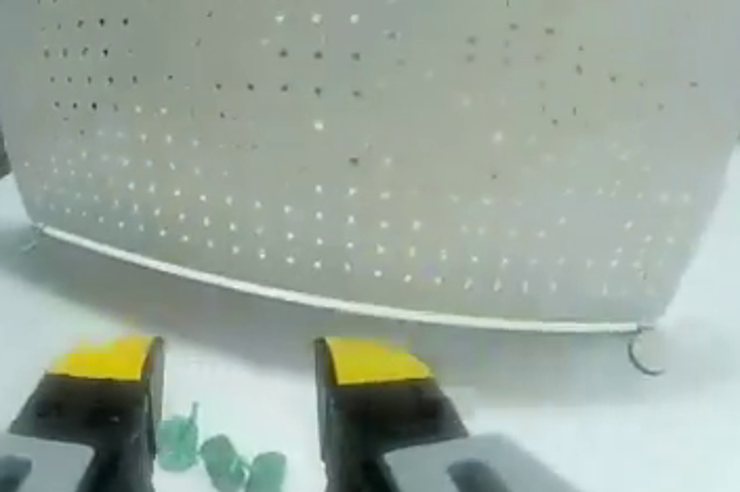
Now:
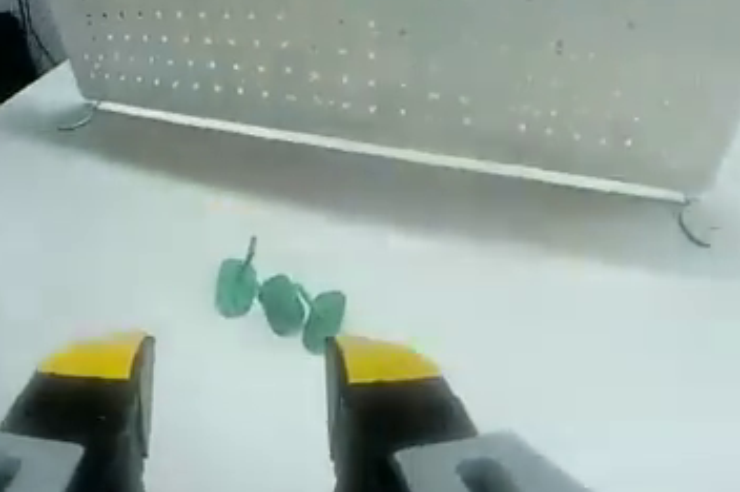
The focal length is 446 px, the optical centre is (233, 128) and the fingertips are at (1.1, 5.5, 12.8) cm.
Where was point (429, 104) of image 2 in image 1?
[377, 257]
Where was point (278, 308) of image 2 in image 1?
[219, 467]
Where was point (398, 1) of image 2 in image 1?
[350, 155]
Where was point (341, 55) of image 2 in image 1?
[287, 212]
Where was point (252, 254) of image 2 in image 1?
[195, 415]
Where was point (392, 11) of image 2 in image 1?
[342, 165]
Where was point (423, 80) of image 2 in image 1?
[371, 234]
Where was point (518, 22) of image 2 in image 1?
[473, 172]
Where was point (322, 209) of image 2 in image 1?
[265, 364]
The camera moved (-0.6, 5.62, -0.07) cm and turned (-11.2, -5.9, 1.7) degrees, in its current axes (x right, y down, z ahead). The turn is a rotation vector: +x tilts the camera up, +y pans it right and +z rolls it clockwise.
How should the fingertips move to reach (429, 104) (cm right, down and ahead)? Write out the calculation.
In image 1: (377, 257)
Lens distortion: too large to triangulate
Estimated depth ~ 33.5 cm
Right of the camera ~ 15.9 cm
Down from the camera ~ -2.0 cm
Offset = (right, down, depth) - fingertips = (15.9, -2.0, 33.5) - (1.1, 5.5, 12.8) = (14.8, -7.5, 20.7) cm
Between the fingers? no
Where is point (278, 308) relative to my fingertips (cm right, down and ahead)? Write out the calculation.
In image 1: (219, 467)
Lens distortion: too large to triangulate
Estimated depth ~ 26.6 cm
Right of the camera ~ 2.9 cm
Down from the camera ~ 11.4 cm
Offset = (right, down, depth) - fingertips = (2.9, 11.4, 26.6) - (1.1, 5.5, 12.8) = (1.8, 5.9, 13.8) cm
Between the fingers? no
